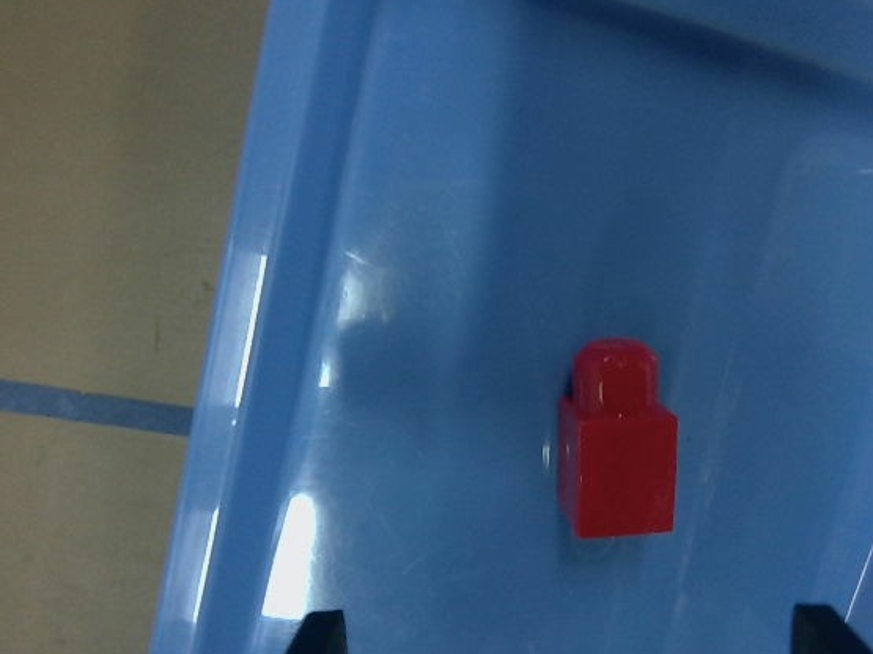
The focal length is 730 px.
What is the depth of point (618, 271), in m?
0.22
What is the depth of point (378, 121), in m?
0.20
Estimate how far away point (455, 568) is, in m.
0.23
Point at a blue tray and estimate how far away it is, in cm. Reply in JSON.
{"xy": [746, 178], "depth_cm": 21.9}
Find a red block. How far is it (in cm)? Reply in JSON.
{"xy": [617, 431], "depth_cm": 20.5}
